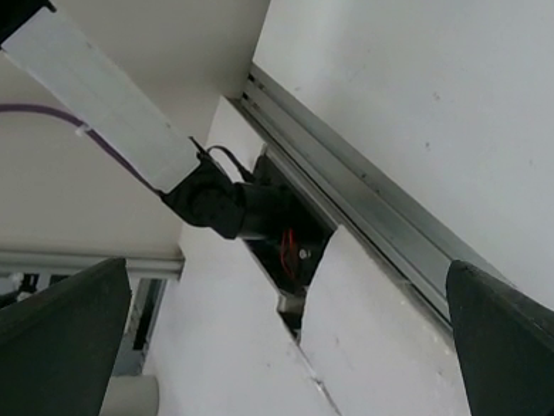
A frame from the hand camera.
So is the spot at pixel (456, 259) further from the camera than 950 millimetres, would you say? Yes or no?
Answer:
no
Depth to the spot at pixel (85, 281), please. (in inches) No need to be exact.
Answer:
5 inches
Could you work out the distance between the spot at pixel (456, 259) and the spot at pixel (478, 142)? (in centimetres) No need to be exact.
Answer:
9 centimetres
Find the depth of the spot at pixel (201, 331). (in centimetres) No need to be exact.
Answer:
85 centimetres
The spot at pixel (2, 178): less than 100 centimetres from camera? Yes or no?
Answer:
yes
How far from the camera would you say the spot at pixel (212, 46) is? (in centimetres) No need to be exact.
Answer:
82 centimetres
